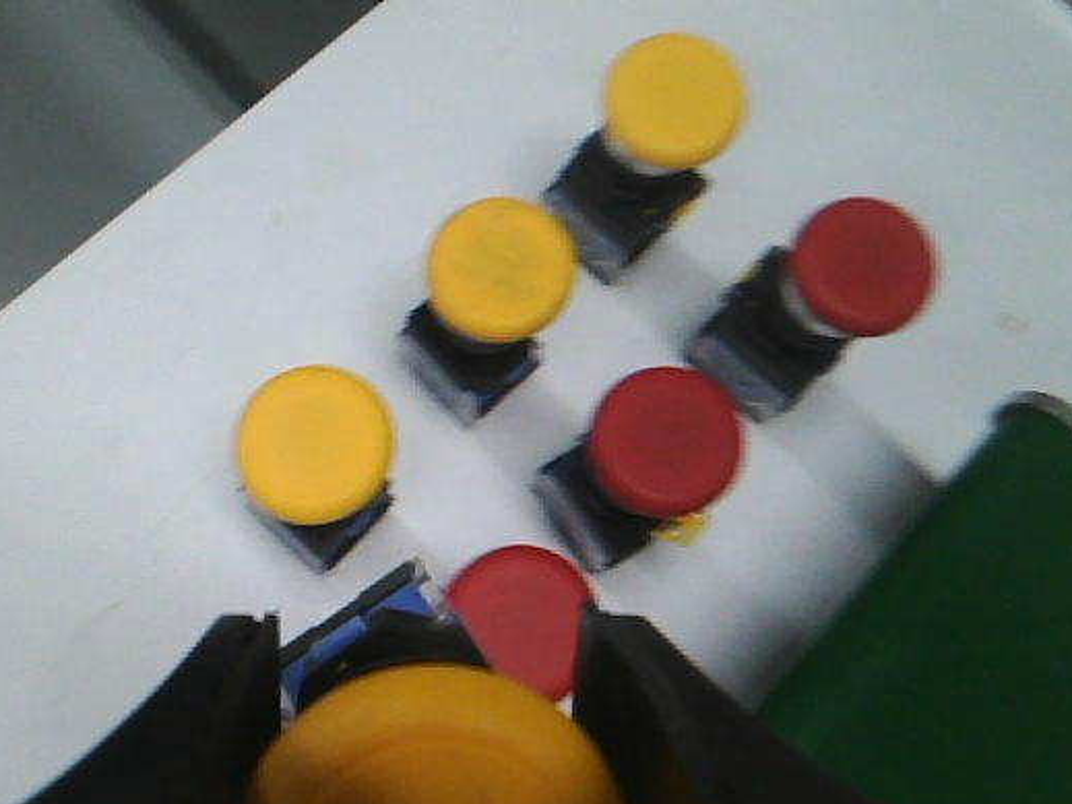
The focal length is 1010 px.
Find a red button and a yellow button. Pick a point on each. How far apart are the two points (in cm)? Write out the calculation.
Red button: at (860, 259), depth ≈ 26.0 cm
Yellow button: at (312, 433), depth ≈ 23.7 cm
Offset across the image ≈ 14.4 cm
Depth offset = 26.0 - 23.7 = 2.3 cm
Straight-line distance = √(offset across the image² + depth offset²) = √(14.4² + 2.3²) = 14.6 cm
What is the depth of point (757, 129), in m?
0.354
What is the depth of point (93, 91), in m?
1.149
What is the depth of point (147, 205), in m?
0.328
